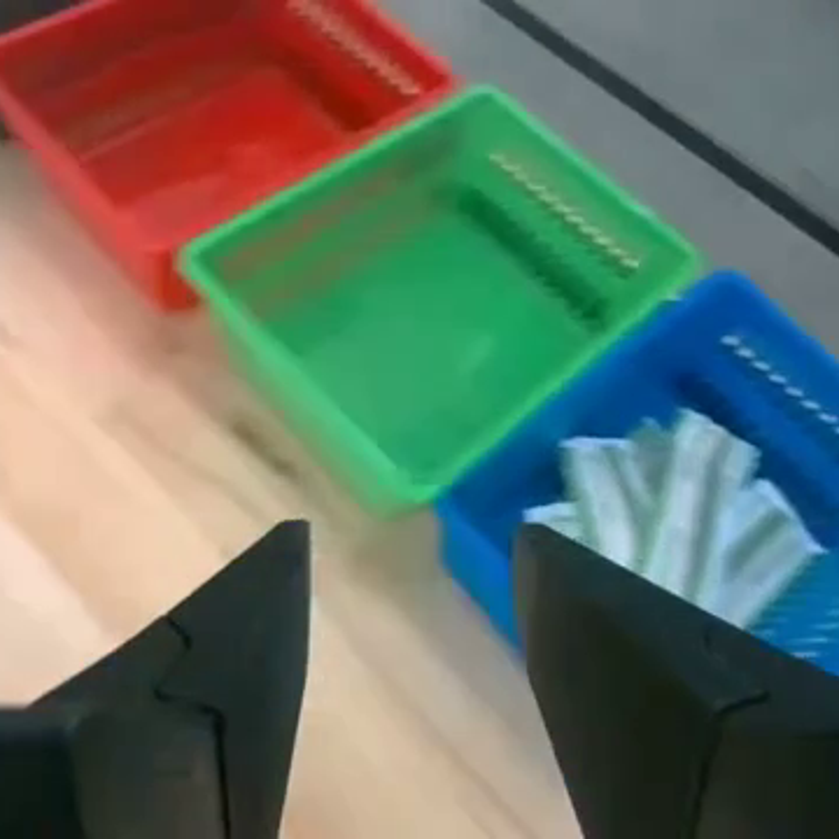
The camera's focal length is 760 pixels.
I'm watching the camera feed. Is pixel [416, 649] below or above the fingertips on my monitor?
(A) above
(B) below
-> B
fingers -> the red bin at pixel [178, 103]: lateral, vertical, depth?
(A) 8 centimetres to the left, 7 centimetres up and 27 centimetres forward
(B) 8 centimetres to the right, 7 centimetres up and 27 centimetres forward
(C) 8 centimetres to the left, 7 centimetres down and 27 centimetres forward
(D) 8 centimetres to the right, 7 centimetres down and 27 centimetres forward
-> A
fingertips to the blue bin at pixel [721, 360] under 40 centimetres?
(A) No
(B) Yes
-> B
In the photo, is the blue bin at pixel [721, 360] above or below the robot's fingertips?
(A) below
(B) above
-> B
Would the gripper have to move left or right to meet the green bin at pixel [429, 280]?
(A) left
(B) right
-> B
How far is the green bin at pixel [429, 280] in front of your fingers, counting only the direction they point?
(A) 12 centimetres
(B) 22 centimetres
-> B
